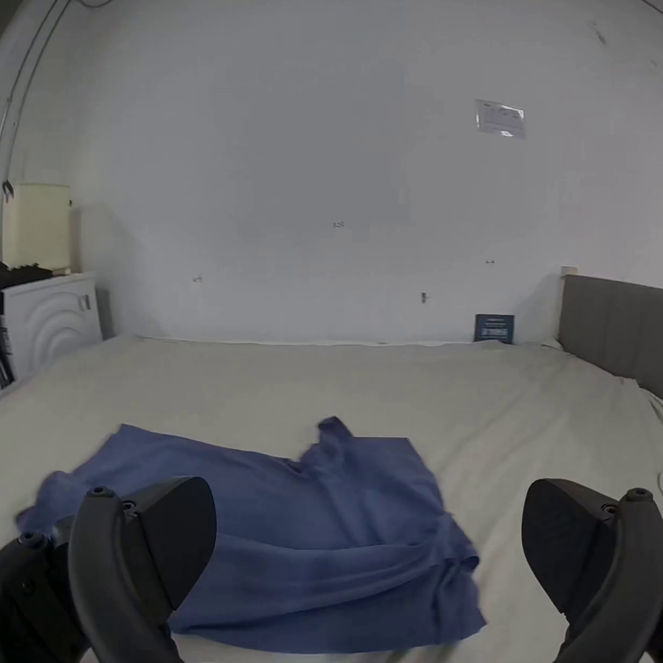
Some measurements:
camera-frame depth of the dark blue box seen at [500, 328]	122 cm
